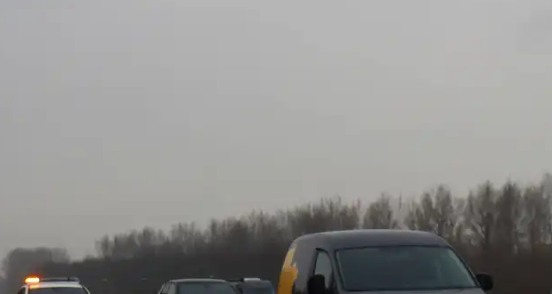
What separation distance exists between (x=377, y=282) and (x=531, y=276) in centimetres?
5608

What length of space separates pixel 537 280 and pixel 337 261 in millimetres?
55283

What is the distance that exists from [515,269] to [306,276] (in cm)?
5747

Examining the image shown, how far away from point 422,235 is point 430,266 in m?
0.84

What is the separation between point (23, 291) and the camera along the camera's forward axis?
1184 inches

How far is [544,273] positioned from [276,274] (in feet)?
49.5

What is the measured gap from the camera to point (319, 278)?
15142mm

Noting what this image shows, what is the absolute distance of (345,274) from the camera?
603 inches

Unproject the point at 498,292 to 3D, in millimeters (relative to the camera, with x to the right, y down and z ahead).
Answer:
(11806, 7761, 66627)

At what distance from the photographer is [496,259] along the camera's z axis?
78838 mm

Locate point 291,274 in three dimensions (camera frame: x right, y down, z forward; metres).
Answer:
(0.21, 1.74, 17.09)

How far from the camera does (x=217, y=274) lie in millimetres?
78955

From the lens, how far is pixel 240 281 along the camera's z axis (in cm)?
4353

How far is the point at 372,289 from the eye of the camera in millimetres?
14977

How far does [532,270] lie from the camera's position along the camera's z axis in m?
70.8

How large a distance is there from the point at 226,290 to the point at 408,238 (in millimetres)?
13468

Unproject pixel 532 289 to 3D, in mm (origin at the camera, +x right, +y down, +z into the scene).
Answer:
(13805, 7657, 67385)

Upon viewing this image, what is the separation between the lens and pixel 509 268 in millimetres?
72586
